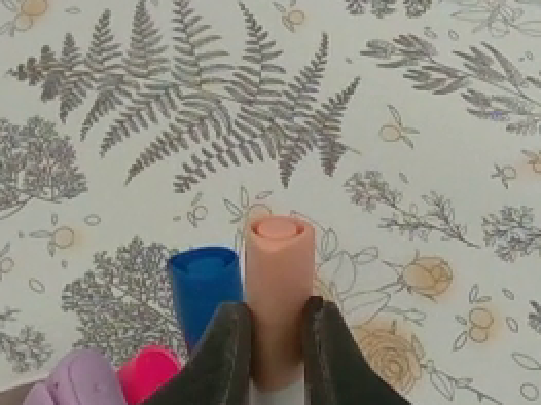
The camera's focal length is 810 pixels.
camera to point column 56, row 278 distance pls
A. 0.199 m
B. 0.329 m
B
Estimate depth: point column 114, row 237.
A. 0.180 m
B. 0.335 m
B
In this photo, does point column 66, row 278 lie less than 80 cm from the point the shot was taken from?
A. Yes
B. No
A
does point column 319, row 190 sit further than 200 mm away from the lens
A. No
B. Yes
B
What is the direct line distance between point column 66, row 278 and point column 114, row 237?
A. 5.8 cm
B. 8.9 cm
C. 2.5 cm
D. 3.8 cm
C
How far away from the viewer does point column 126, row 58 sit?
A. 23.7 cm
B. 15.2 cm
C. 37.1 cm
C
